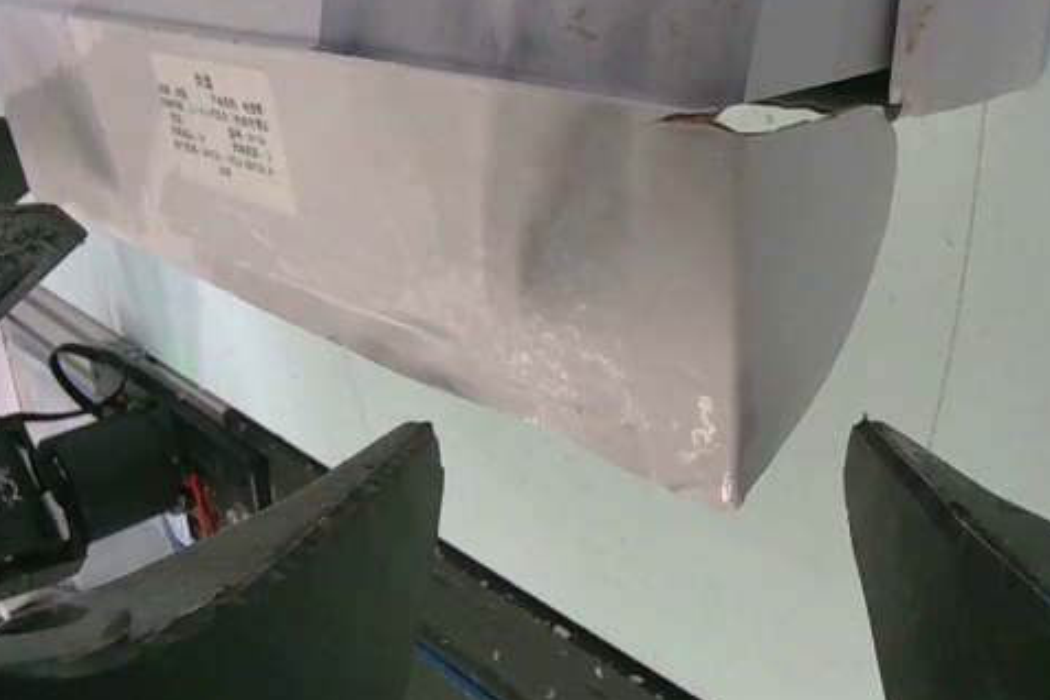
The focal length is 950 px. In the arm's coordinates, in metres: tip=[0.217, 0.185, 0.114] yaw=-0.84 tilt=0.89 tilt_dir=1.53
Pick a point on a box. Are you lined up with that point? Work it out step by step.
Box: at (381, 49)
Spot straight below the gripper: (642, 438)
Error right in the picture ≈ -0.046 m
Error up in the picture ≈ 0.059 m
Picture right, in the arm's axes = (cos(yaw), sin(yaw)) = (cos(-0.84), sin(-0.84)) = (0.667, -0.745)
Picture up, in the arm's axes = (-sin(yaw), cos(yaw)) = (0.745, 0.667)
Move = error right × picture right + error up × picture up = -0.046 × (0.667, -0.745) + 0.059 × (0.745, 0.667) = (0.013, 0.074) m
New position = tip + move = (0.217, 0.185) + (0.013, 0.074) = (0.230, 0.259) m
Distance to move = √(0.013² + 0.074²) = 0.075 m
Lined up (within 0.02 m)? 0.075 ≥ 0.02, so no
